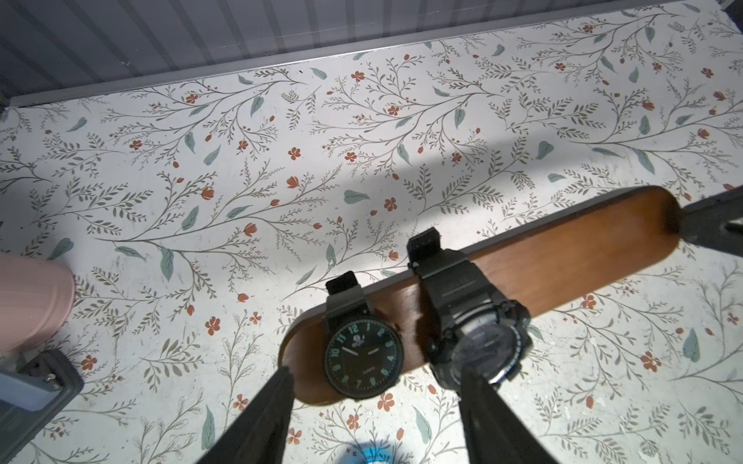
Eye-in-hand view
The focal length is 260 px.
Which way the brown wooden stand located at 555,258 moves to reach the chunky watch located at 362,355, left or right in the image: left.
Toward the brown wooden stand located at 555,258, the chunky watch must move in the image in this vertical direction: up.
